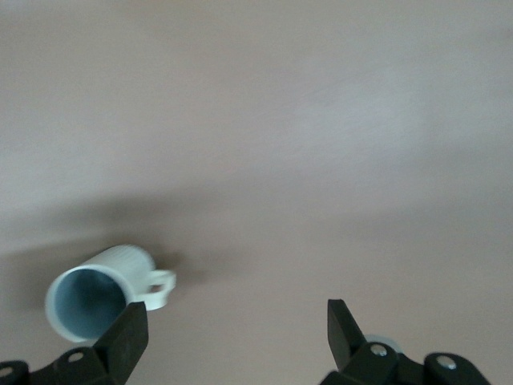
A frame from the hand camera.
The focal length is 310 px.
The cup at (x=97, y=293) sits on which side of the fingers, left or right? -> From the hand's current position, the cup at (x=97, y=293) is to the left.
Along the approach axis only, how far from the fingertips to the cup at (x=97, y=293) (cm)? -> The remaining forward travel before the fingers are even with the cup at (x=97, y=293) is 20.1 cm.
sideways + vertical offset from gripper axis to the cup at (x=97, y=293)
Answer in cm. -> The in-plane displacement from the gripper axis to the cup at (x=97, y=293) amounts to 18.2 cm to the left and 8.4 cm down.
